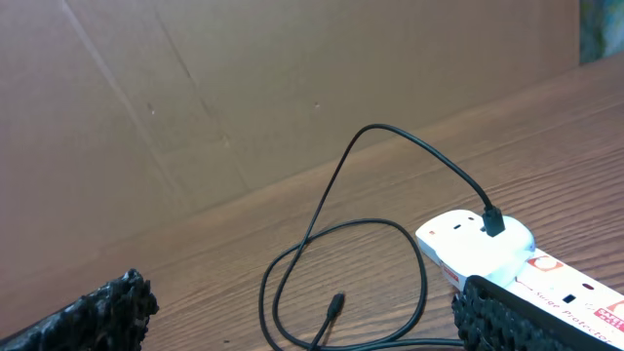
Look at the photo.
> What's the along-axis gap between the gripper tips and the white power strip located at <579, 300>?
Approximately 86mm.
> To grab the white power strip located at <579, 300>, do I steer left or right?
I'm going with right.
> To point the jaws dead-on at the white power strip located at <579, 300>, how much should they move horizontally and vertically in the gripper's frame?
Move 181mm to the right and 93mm down.
